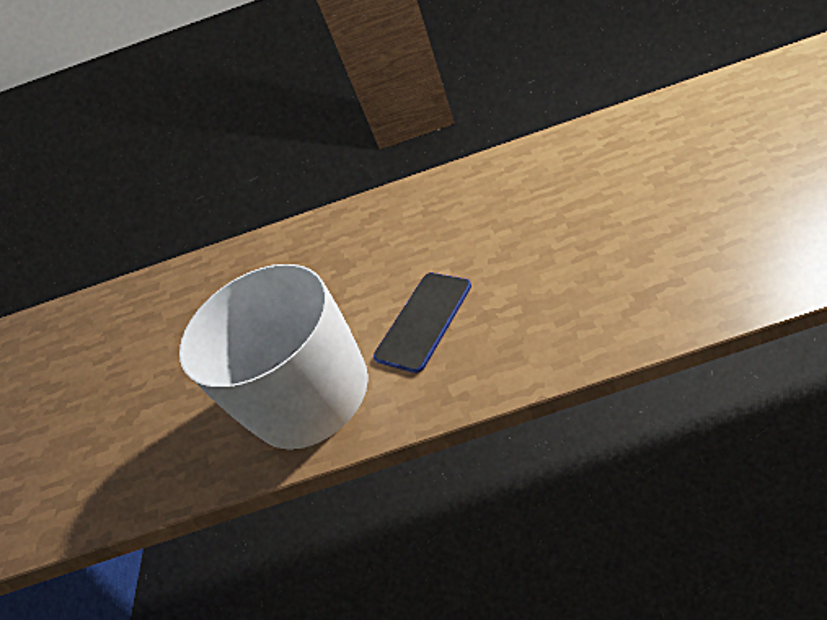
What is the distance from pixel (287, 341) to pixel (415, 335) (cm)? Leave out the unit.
17.0
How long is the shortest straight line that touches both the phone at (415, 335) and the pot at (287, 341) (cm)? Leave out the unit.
1.2
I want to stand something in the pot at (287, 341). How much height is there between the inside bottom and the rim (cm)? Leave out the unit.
13.6
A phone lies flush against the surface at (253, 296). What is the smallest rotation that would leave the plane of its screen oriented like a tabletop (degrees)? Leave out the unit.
89
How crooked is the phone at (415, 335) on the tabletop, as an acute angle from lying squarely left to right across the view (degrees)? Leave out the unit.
60
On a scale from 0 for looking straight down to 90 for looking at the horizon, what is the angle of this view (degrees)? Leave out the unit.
45
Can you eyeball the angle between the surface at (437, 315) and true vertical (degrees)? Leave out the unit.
89
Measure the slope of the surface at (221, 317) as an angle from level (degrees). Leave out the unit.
89
